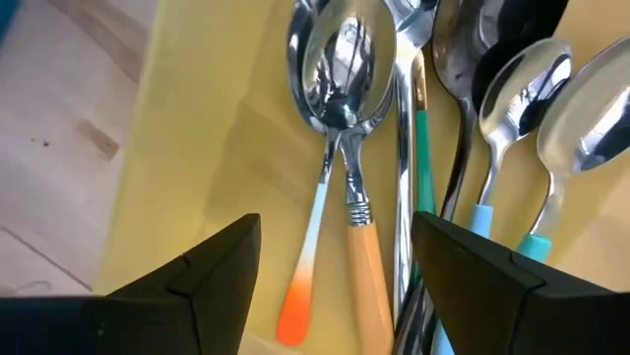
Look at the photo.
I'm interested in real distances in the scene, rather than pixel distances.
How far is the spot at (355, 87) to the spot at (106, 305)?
~11.1 cm

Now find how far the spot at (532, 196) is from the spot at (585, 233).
~3.2 cm

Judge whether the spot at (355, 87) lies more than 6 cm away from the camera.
yes

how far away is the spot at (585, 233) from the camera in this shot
~14.6 cm

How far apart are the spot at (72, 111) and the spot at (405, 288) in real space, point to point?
~18.3 cm

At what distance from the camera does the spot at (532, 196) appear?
~14.3 cm

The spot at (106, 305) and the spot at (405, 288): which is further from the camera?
the spot at (405, 288)

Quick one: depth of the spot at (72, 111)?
~15.4 cm

